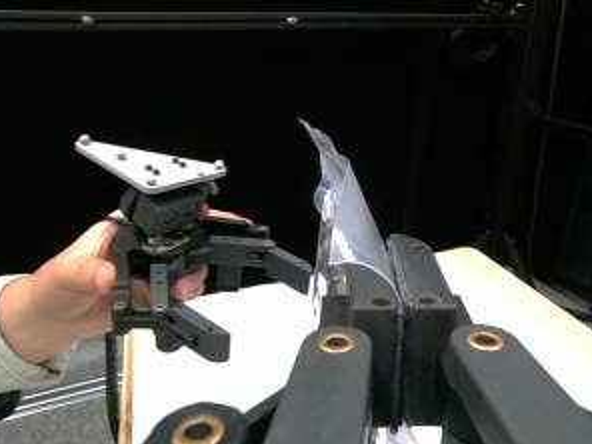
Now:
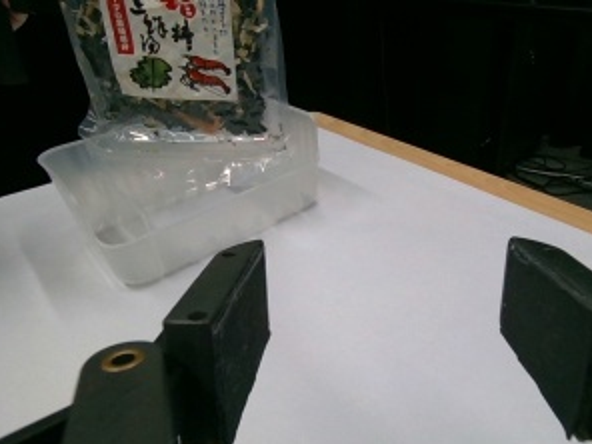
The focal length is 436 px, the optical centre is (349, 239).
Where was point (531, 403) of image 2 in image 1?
out of view
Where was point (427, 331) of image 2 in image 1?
out of view
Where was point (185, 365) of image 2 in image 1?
on the gripper
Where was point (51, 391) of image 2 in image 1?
out of view
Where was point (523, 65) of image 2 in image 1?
out of view
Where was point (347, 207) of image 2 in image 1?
hidden
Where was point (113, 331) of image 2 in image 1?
out of view
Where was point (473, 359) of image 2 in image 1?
out of view
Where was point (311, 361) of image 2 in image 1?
out of view
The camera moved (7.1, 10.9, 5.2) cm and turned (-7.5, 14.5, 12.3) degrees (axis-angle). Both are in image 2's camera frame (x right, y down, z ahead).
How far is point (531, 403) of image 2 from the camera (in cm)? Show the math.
Match in image 1: out of view, so can't triangulate
Depth by eye ≈ 26.8 cm
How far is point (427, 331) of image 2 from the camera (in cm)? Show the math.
Match in image 1: out of view, so can't triangulate
Depth by eye ≈ 31.8 cm
